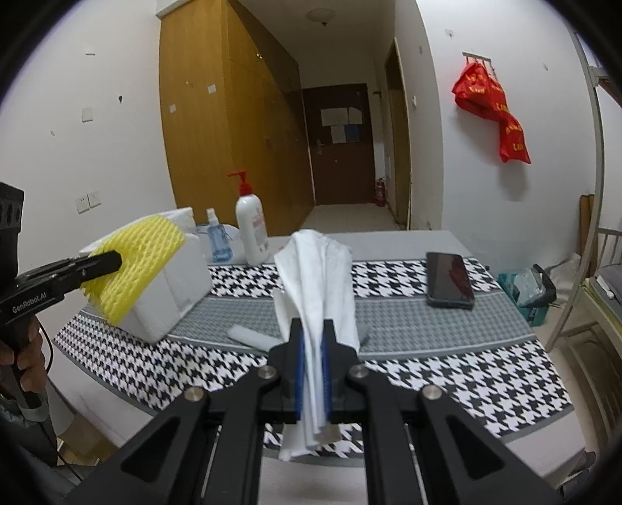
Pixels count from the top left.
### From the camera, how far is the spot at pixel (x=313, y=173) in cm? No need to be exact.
378 centimetres.

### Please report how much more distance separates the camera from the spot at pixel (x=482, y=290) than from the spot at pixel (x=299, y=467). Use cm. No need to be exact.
17 centimetres.

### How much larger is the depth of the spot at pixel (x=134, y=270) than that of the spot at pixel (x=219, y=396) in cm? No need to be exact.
10 centimetres.

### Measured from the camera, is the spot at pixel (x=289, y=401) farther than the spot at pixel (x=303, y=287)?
No.

